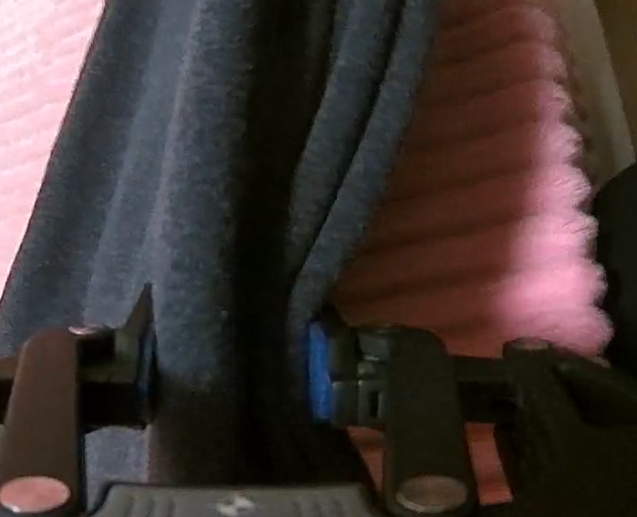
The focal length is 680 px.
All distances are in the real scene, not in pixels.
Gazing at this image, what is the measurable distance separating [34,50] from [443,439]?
0.435m

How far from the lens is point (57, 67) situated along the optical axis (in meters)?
0.402

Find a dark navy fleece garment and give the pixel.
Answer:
(247,29)

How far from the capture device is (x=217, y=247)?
0.125 metres

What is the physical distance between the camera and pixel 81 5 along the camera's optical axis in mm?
414

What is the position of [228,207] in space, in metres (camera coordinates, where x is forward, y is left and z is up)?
(0.126, 0.017, 0.009)

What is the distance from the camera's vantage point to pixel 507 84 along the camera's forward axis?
9.35 inches

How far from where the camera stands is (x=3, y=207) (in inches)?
15.15

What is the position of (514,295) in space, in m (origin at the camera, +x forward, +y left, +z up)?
(0.217, -0.064, -0.014)

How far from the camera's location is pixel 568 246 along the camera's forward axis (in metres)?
0.215

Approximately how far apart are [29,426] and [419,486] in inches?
1.84

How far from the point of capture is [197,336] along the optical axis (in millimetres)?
121

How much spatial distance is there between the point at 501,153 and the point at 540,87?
0.029 metres

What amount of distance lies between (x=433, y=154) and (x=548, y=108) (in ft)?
0.147

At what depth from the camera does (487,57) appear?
24.3 centimetres
